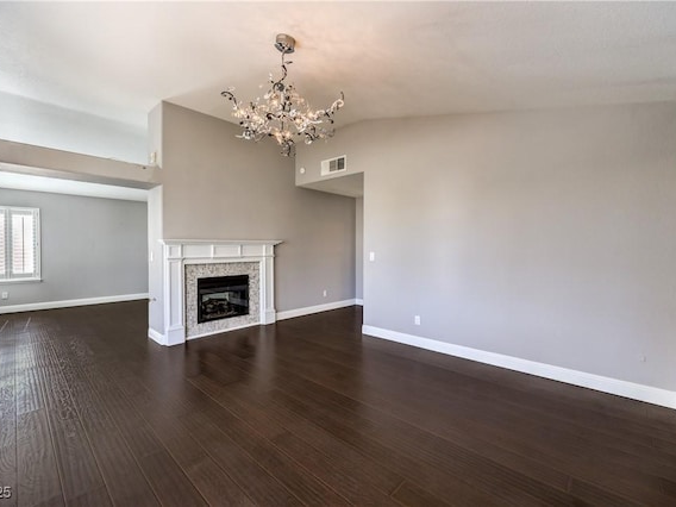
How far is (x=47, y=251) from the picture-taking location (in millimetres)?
6676

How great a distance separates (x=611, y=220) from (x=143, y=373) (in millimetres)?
5014

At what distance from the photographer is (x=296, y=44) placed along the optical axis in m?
2.63

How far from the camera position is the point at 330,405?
2.72 metres

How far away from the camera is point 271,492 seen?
174 cm

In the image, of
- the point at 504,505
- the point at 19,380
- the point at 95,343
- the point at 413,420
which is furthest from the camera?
the point at 95,343

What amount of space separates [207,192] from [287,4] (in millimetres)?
3140

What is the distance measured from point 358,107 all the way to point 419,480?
13.2ft

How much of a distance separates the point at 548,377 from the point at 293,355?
2855 millimetres

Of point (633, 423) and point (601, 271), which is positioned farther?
point (601, 271)

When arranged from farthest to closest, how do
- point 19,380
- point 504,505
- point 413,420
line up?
point 19,380 → point 413,420 → point 504,505

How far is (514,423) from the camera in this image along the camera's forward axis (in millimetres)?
2532

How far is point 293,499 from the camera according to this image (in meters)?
1.69

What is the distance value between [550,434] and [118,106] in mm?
5965

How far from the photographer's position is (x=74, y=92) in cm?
365

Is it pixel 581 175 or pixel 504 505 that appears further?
pixel 581 175

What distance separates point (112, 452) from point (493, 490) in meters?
2.41

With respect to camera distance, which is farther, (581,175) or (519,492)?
(581,175)

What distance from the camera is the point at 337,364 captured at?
366cm

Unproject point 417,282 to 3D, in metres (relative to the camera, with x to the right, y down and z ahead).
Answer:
(1.09, 0.40, 4.35)

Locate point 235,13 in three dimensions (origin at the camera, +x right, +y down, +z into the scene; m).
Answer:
(-0.78, -1.80, 2.29)

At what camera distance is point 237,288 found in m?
5.26

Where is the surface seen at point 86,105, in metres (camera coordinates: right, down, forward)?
(-3.36, -1.98, 3.98)
